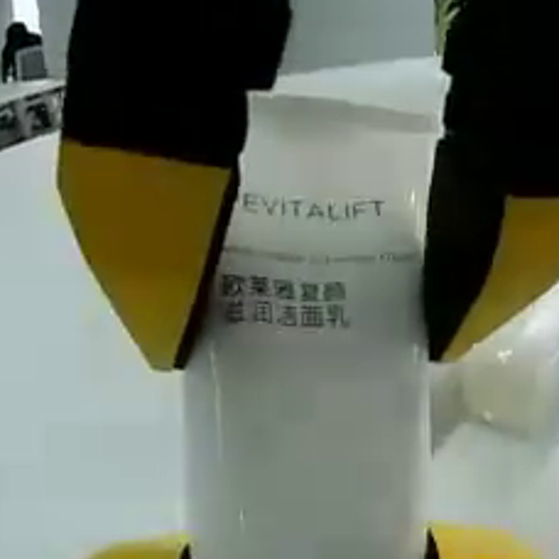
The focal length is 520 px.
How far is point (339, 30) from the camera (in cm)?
269.0
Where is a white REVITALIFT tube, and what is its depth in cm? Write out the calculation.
Location: (307, 381)
Edges: (186, 459), (424, 463)
Apparent size = √((424 − 186)² + (463 − 459)²) = 238 px
True size ≈ 4.2 cm
Depth = focal length × true size ÷ apparent size = 520 × 4.2 ÷ 238 = 9.2 cm
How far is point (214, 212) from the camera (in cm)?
6.3
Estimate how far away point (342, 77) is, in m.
1.144
